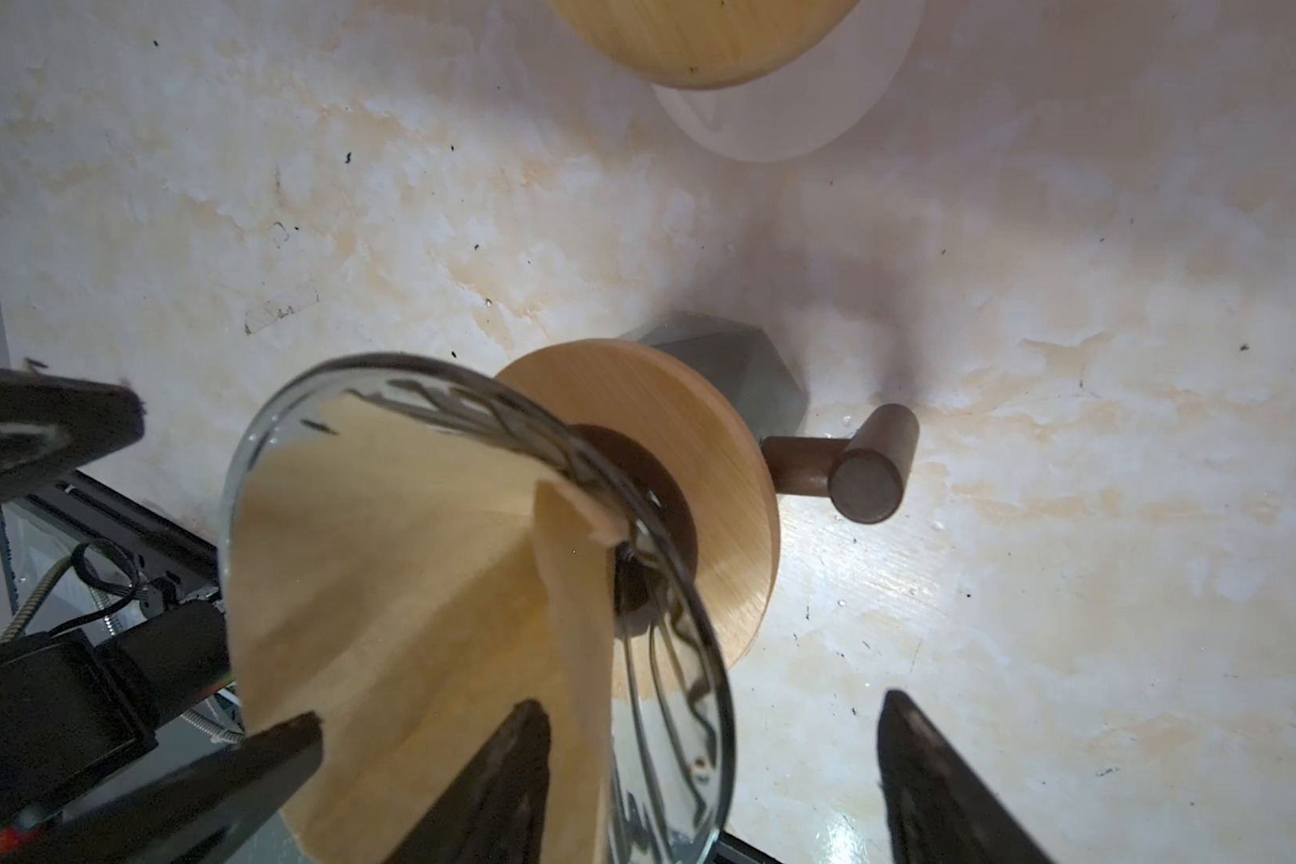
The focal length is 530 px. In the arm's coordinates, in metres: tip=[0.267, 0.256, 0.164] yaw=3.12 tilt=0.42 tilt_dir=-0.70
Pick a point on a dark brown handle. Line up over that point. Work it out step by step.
Dark brown handle: pixel (855, 472)
Going straight down, the gripper lands at: (704, 724)
Gap right in the image: about 0.020 m
Gap up in the image: about 0.028 m
Image right, in the arm's axes = (cos(yaw), sin(yaw)) = (cos(3.12), sin(3.12)) = (-1.000, 0.022)
Image up, in the arm's axes = (-sin(yaw), cos(yaw)) = (-0.022, -1.000)
Move = gap right * image right + gap up * image up = 0.020 * (-1.000, 0.022) + 0.028 * (-0.022, -1.000) = (-0.021, -0.028) m
New position = tip + move = (0.267, 0.256) + (-0.021, -0.028) = (0.246, 0.228) m
Length of the move = sqrt((-0.021)^2 + (-0.028)^2) = 0.035 m
Lined up before moving (within 0.02 m)? 0.035 >= 0.02, so no
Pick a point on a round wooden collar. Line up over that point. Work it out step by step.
Round wooden collar: pixel (602, 382)
Going straight down, the gripper lands at: (704, 724)
Gap right in the image: about -0.044 m
Gap up in the image: about 0.049 m
Image right, in the arm's axes = (cos(yaw), sin(yaw)) = (cos(3.12), sin(3.12)) = (-1.000, 0.022)
Image up, in the arm's axes = (-sin(yaw), cos(yaw)) = (-0.022, -1.000)
Move = gap right * image right + gap up * image up = -0.044 * (-1.000, 0.022) + 0.049 * (-0.022, -1.000) = (0.043, -0.050) m
New position = tip + move = (0.267, 0.256) + (0.043, -0.050) = (0.310, 0.206) m
Length of the move = sqrt(0.043^2 + (-0.050)^2) = 0.066 m
Lined up before moving (within 0.02 m)? 0.066 >= 0.02, so no
